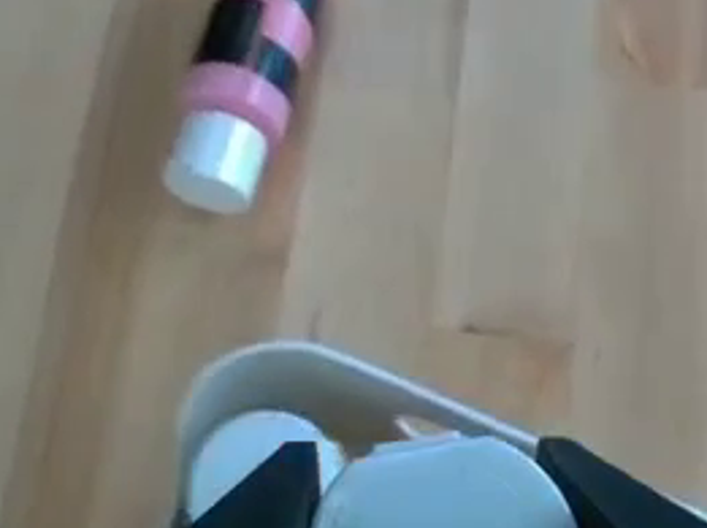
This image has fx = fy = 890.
A horizontal line sweeps down the photo from the top edge. Which of the white cap @ (212,171) or the pink-banded paint bottle @ (253,47) does it touch first?
The pink-banded paint bottle.

To centre the white cap @ (212,171) in the photo, should the camera be panned right or left?
Left.

